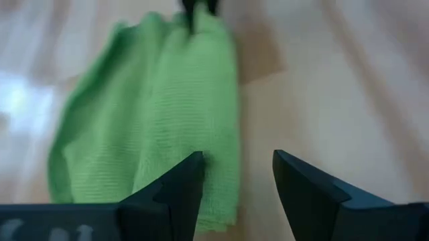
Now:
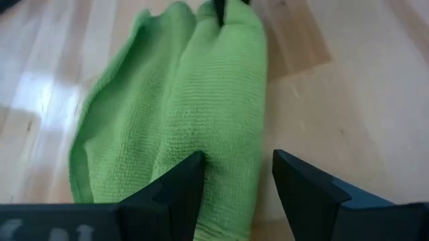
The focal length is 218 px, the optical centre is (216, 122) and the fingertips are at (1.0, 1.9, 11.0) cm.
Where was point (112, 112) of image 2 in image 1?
[92, 115]
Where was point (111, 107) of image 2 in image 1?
[91, 110]
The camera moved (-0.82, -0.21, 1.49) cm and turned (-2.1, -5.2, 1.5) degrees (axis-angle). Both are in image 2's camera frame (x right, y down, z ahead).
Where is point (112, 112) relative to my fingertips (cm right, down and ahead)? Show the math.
In image 1: (92, 115)
Lens distortion: small
With the camera's turn undone = (92, 115) rotated by (2.1, 5.2, -1.5) degrees = (117, 110)
Shift in x = 117 − 112 = 5 px, too small to triangulate
Estimated depth ≈ 14.8 cm
Right of the camera = (x − centre x) × depth / focal length = (112 − 216) × 14.8 / 218 = -7.1 cm
Down from the camera = (y − centre y) × depth / focal length = (112 − 122) × 14.8 / 218 = -0.7 cm
Offset = (right, down, depth) − fingertips = (-7.1, -0.7, 14.8) − (1.0, 1.9, 11.0) = (-8.1, -2.6, 3.8) cm
Is that point where the fingertips would close? no
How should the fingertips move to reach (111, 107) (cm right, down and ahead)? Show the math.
In image 1: (91, 110)
Lens distortion: small
With the camera's turn undone = (91, 110) rotated by (2.1, 5.2, -1.5) degrees = (115, 106)
Shift in x = 115 − 111 = 4 px, too small to triangulate
Estimated depth ≈ 15.0 cm
Right of the camera = (x − centre x) × depth / focal length = (111 − 216) × 15.0 / 218 = -7.2 cm
Down from the camera = (y − centre y) × depth / focal length = (107 − 122) × 15.0 / 218 = -1.0 cm
Offset = (right, down, depth) − fingertips = (-7.2, -1.0, 15.0) − (1.0, 1.9, 11.0) = (-8.2, -2.9, 4.0) cm
Is that point where the fingertips would close? no
